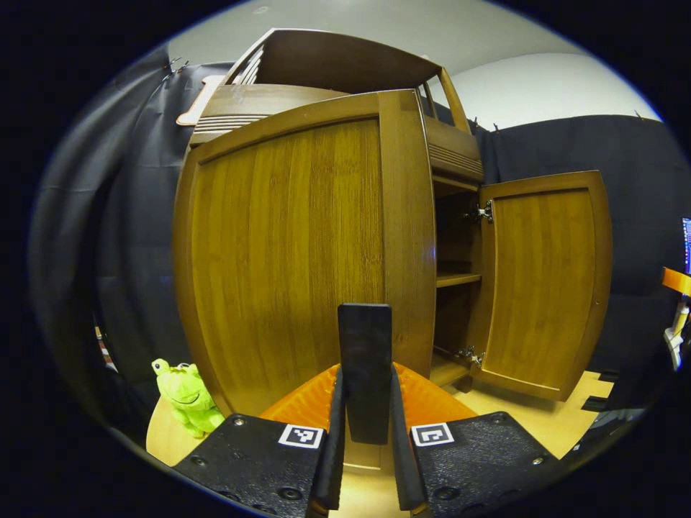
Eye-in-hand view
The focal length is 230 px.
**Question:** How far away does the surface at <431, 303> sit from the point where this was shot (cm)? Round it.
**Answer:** 14 centimeters

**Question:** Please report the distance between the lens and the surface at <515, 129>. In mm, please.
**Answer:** 833 millimeters

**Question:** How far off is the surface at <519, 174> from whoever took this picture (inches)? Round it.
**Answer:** 34 inches

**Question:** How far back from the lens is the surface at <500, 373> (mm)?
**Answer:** 373 millimeters

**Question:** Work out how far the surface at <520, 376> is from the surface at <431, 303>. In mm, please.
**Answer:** 441 millimeters

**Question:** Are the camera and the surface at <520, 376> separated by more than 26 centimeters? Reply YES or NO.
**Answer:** YES

